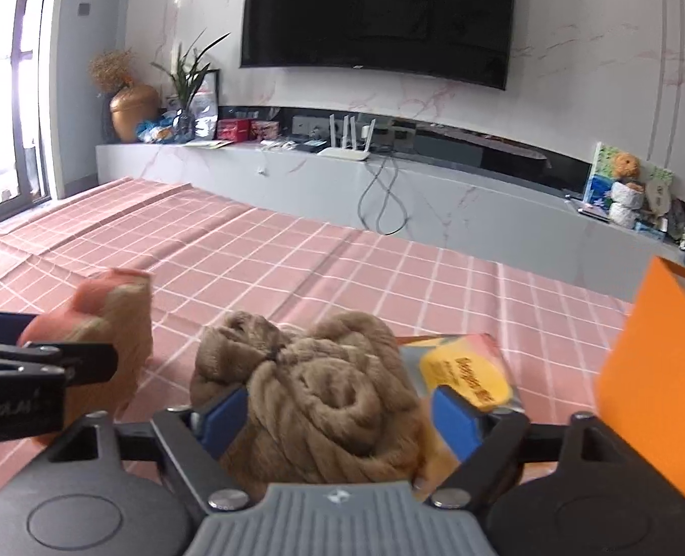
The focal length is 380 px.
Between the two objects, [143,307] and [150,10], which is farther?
[150,10]

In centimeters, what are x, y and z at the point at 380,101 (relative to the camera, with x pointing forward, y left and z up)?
(149.9, -16.0, 76.0)

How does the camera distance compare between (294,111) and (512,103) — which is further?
(294,111)

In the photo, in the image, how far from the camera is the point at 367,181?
1410 mm

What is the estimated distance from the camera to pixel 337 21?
51.60 inches

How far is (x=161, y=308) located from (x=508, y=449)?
0.286 m

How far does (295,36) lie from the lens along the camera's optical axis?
4.586 ft

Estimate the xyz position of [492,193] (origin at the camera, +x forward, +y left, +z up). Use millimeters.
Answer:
(1255, -531, 306)

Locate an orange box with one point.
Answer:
(676,390)

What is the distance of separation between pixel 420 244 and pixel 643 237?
3.988 feet

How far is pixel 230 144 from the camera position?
64.99 inches

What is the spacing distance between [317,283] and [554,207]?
3.885 ft

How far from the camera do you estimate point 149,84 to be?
6.136 ft

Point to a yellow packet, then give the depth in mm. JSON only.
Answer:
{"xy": [469, 370], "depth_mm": 208}

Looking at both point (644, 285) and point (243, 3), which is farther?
point (243, 3)

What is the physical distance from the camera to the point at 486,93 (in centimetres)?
131.9

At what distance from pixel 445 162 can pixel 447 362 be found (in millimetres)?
1429

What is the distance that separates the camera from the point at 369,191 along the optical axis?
1.420 metres

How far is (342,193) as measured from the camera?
4.805 feet
